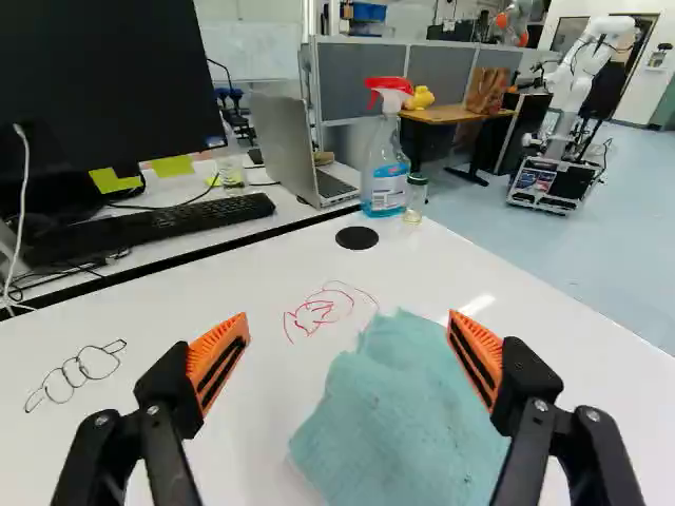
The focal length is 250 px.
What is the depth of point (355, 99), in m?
1.84
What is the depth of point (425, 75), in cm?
223.5
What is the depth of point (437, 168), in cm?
301.2
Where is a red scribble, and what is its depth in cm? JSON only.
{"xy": [327, 306], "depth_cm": 38.5}
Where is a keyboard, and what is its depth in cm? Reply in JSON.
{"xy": [80, 241], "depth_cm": 46.6}
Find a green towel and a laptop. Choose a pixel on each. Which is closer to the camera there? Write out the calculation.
Green towel: at (399, 431), depth ≈ 21.1 cm
Laptop: at (280, 116), depth ≈ 57.0 cm
Compare the depths: 21.1 < 57.0
Closer to the camera: green towel
